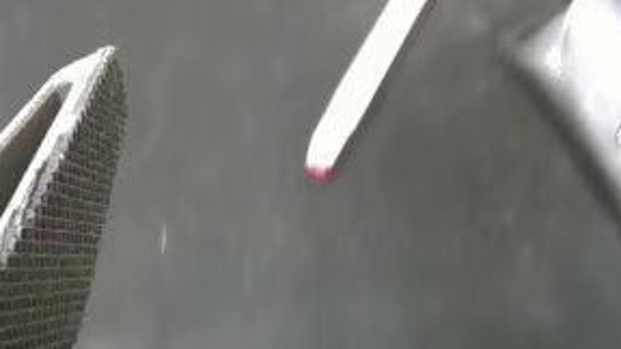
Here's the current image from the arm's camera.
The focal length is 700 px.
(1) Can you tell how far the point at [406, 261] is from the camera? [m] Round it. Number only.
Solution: 0.35
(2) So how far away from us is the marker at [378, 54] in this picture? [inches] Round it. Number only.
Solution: 15
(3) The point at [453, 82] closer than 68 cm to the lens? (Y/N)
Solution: Y
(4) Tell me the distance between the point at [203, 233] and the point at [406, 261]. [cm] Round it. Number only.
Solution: 10
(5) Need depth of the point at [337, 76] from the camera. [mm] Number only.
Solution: 381
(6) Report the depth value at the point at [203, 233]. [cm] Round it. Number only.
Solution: 36
